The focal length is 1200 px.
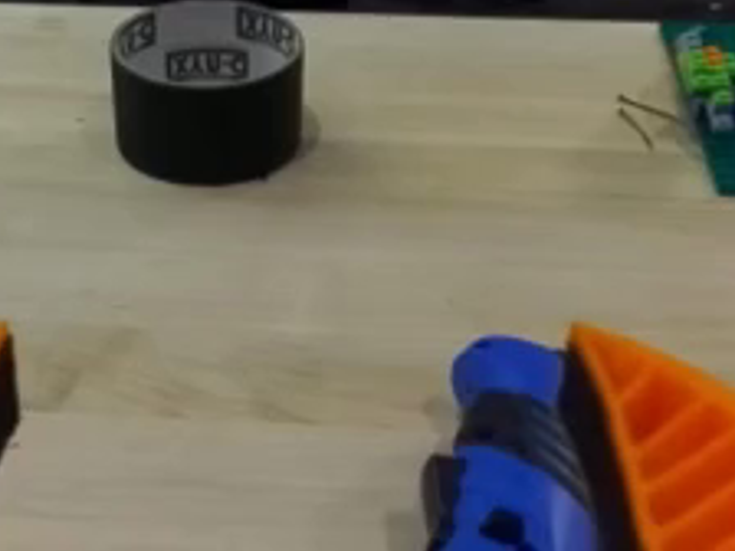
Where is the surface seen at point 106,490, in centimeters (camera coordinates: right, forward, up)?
(-8.2, 37.1, -6.8)

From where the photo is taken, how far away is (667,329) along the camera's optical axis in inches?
17.83

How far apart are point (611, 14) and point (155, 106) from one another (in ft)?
7.76

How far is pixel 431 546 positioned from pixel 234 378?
115 mm

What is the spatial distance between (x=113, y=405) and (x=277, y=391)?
0.185ft

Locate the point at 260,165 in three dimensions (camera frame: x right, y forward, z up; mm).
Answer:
(-46, 514, 47)

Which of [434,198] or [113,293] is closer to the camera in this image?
[113,293]

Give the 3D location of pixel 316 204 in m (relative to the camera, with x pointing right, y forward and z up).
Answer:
(-0.022, 0.504, 0.030)

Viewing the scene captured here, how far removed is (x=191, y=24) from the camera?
1.757ft

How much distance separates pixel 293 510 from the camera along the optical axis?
0.37 metres

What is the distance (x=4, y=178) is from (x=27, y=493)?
0.18 meters

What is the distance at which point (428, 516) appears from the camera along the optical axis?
34.7 centimetres

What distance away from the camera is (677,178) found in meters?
0.54

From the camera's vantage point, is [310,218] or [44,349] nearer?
[44,349]

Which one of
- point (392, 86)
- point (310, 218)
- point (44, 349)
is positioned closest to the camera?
point (44, 349)

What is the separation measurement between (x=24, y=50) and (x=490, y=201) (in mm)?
255

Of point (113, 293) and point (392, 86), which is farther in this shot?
point (392, 86)

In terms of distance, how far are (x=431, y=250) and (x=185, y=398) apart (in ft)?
0.42

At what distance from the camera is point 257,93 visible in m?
0.49

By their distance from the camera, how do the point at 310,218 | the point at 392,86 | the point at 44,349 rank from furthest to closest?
the point at 392,86 > the point at 310,218 > the point at 44,349

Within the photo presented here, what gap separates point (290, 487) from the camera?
377 mm

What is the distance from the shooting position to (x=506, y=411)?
0.36 m

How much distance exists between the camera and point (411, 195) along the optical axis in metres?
0.51
